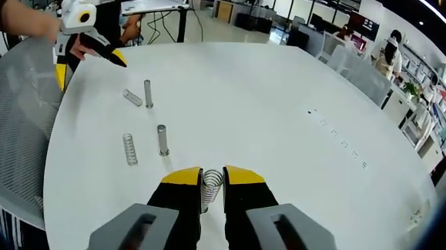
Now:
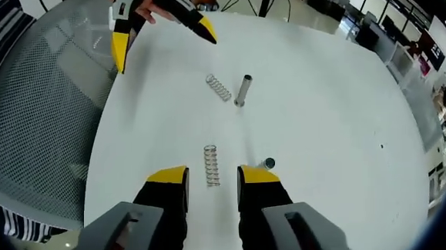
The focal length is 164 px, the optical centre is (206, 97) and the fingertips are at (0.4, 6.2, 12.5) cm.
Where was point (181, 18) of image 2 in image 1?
[100, 53]
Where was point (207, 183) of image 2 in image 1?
[128, 163]
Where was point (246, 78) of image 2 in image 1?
[145, 82]
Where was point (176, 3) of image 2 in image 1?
[95, 41]
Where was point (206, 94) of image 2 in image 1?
[124, 105]
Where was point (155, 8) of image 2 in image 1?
[83, 47]
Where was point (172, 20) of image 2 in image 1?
[95, 55]
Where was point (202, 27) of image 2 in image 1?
[115, 56]
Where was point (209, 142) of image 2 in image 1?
[127, 135]
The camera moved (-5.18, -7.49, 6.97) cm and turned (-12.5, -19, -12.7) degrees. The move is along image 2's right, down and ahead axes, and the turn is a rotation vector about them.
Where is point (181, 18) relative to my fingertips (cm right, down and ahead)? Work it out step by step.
In image 1: (100, 53)
Lens distortion: too large to triangulate
Depth ~ 24.2 cm
Right of the camera ~ -4.1 cm
Down from the camera ~ -12.8 cm
Offset = (right, down, depth) - fingertips = (-4.1, -12.8, 24.2) - (0.4, 6.2, 12.5) = (-4.5, -19.0, 11.7) cm
Would closing now pinch that exact spot? no
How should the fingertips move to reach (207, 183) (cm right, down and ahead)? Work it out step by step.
In image 1: (128, 163)
Lens distortion: significant, but it mostly cancels in the depth
Corrected for the turn = (128, 163) rotated by (12.5, 19, 12.7) degrees = (183, 110)
Shift in y = 110 - 183 = -73 px
Pixels from centre = 110 - 97 = 13 px
Depth = (focal length * move down - pixels from centre * move ahead) / shift = (164 * (-7.49) - 13 * 6.97) / (-73) = (-1228.36 - 90.61) / (-73) = -1318.97 / (-73) = 18.1 cm
Right of the camera ~ 0.1 cm
Down from the camera ~ 10.6 cm
Offset = (right, down, depth) - fingertips = (0.1, 10.6, 18.1) - (0.4, 6.2, 12.5) = (-0.3, 4.4, 5.6) cm
Would closing now pinch that exact spot? no
